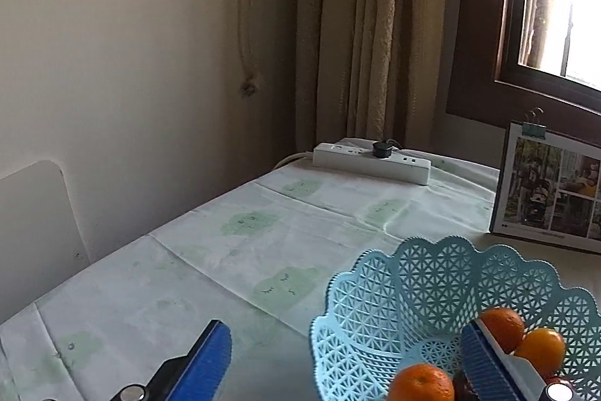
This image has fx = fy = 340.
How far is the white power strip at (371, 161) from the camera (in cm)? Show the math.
Actual size ≈ 18.5 cm
Endpoints: (313, 151), (429, 171)
Size in the image = √((429 - 313)² + (171 - 151)²) = 118 px
Depth = focal length · actual size / size in the image = 340 · 18.5 / 118 = 53.3 cm
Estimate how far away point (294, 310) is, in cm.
26.5
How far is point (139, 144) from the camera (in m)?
0.550
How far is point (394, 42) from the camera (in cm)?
68.8
